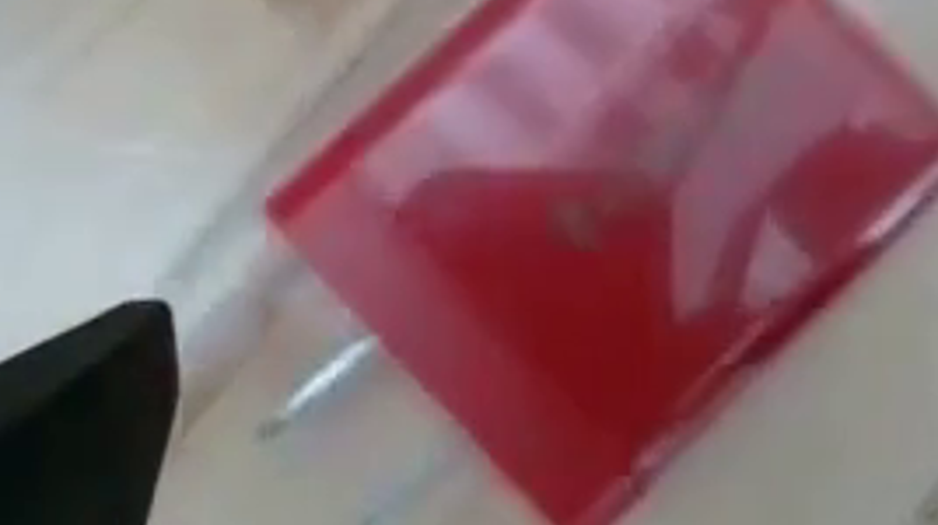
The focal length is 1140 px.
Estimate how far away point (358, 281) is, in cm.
11.0
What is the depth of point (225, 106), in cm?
13.9
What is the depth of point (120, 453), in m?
0.09
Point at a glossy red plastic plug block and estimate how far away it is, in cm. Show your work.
Position in the image: (656, 152)
Edges: (458, 24), (778, 344)
Span in the image = sqrt((778 - 458)^2 + (344 - 24)^2) = 453 px
True span ≈ 4.5 cm
Depth = focal length * true span / span in the image = 1140 * 4.5 / 453 = 11.3 cm
